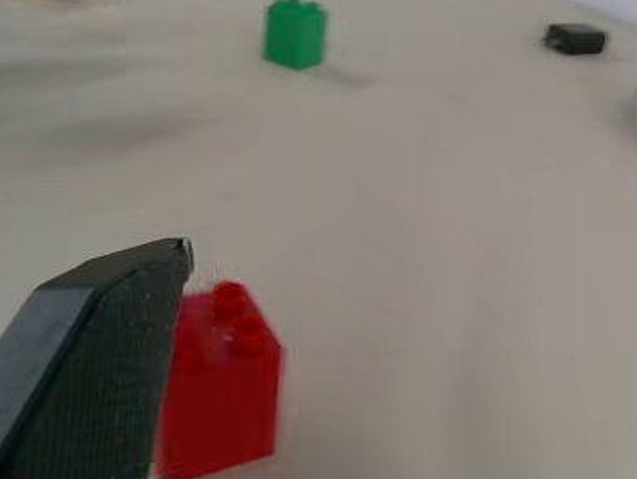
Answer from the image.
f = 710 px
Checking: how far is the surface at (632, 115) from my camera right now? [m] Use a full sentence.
Looking through the camera, the surface at (632, 115) is about 0.494 m away.
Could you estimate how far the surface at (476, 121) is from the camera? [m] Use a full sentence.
The range from the camera to the surface at (476, 121) is 0.450 m.
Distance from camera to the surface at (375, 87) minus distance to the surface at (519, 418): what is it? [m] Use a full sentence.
The additional distance from the camera to the surface at (375, 87), beyond the surface at (519, 418), is 0.261 m.
